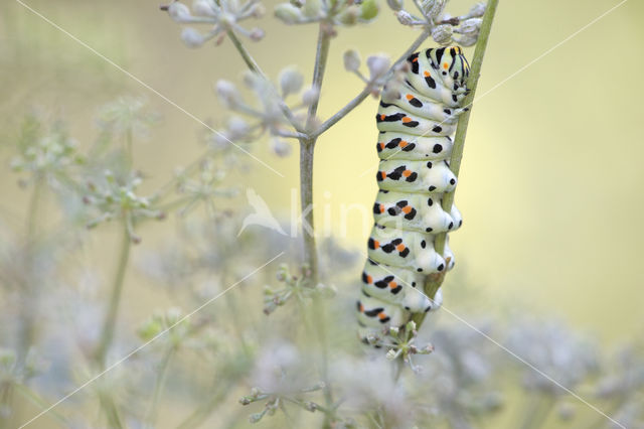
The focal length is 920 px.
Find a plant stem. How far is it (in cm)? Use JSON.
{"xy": [308, 160], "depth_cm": 12.0}
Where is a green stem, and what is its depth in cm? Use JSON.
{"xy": [114, 300], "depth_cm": 13.8}
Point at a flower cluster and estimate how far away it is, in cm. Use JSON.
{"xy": [266, 109], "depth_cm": 10.8}
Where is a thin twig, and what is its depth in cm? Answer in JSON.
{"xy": [368, 88], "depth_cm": 11.2}
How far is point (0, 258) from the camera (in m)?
0.155
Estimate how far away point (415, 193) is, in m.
0.153
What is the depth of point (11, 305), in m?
0.153
